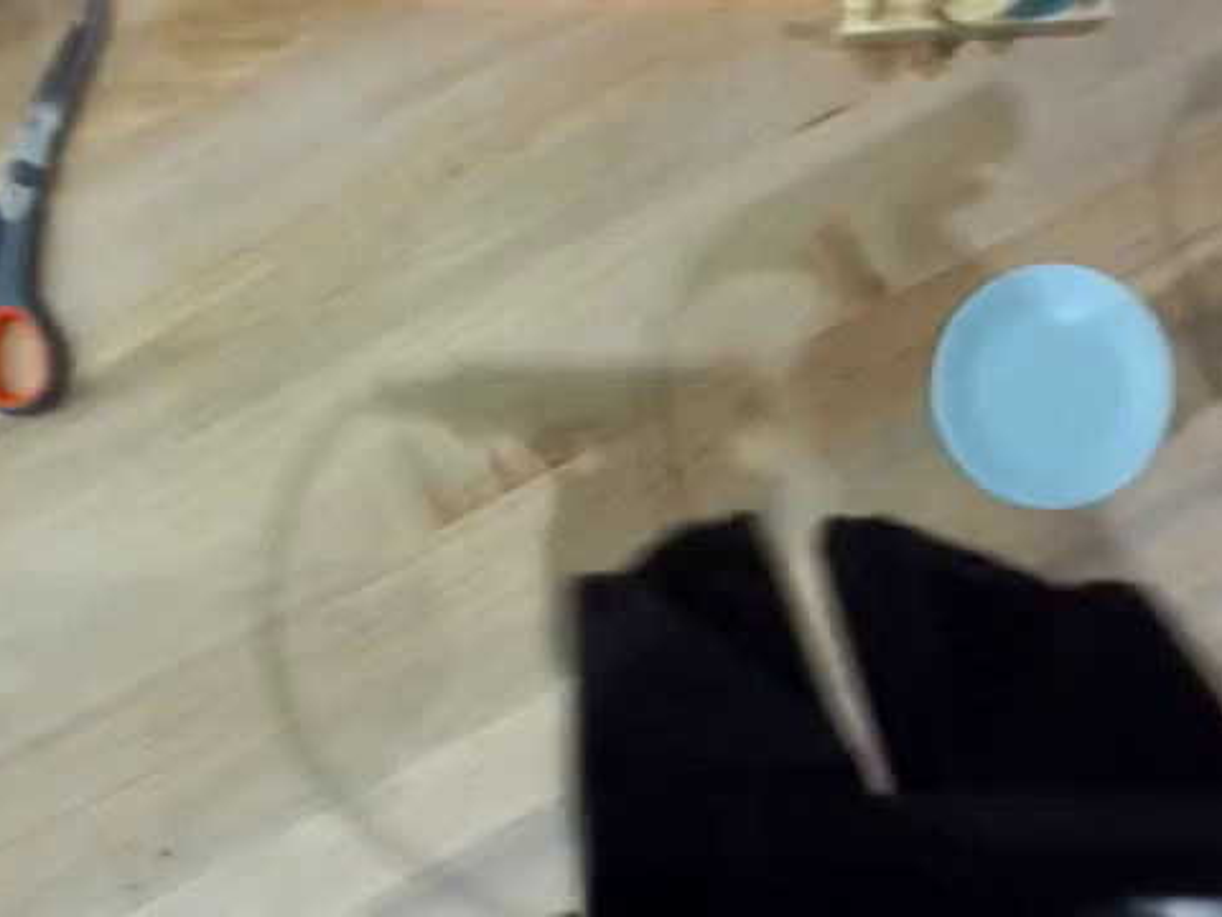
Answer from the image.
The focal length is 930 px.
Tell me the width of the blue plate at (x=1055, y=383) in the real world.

I'd say 117 mm.

